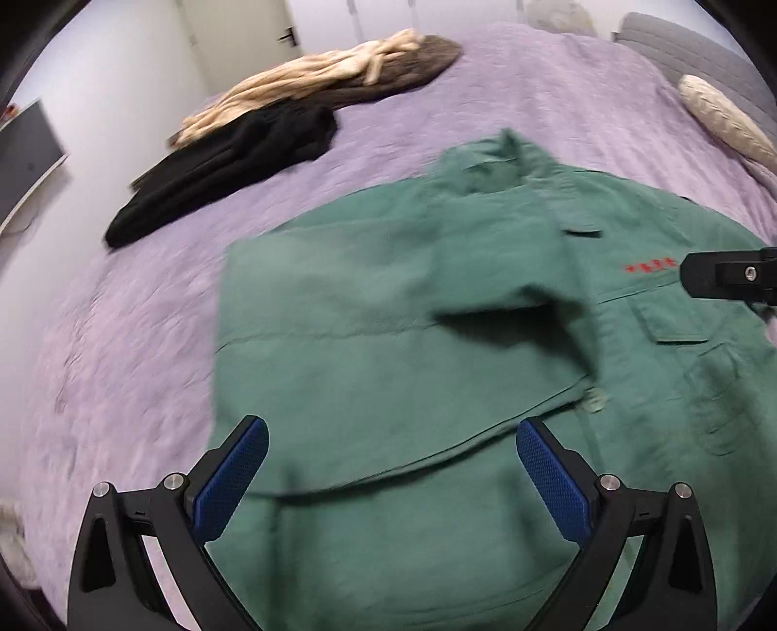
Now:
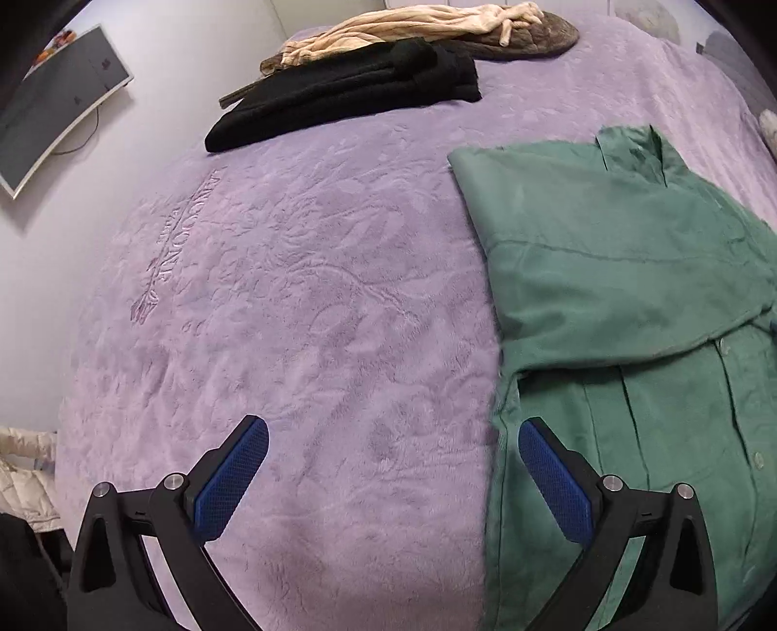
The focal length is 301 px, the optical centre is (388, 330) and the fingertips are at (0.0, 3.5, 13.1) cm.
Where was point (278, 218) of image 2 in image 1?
[128, 328]
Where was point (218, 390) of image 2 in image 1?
[98, 470]
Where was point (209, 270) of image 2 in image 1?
[94, 373]
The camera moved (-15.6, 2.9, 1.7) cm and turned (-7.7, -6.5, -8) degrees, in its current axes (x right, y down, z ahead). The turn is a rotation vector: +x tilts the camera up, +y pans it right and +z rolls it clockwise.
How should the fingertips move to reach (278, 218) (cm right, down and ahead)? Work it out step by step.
Match in image 1: (128, 328)
Lens distortion: too large to triangulate
Estimated depth ≈ 26.1 cm
Right of the camera ≈ -10.6 cm
Down from the camera ≈ -10.8 cm
Offset = (right, down, depth) - fingertips = (-10.6, -10.8, 26.1) - (0.0, 3.5, 13.1) = (-10.6, -14.3, 13.0) cm
Between the fingers? no
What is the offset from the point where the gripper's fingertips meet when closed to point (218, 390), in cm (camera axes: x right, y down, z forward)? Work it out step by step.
Match in image 1: (98, 470)
Lens distortion: too large to triangulate
Estimated depth ≈ 19.5 cm
Right of the camera ≈ -12.6 cm
Down from the camera ≈ 4.5 cm
Offset = (right, down, depth) - fingertips = (-12.6, 4.5, 19.5) - (0.0, 3.5, 13.1) = (-12.6, 1.0, 6.4) cm
Between the fingers? no
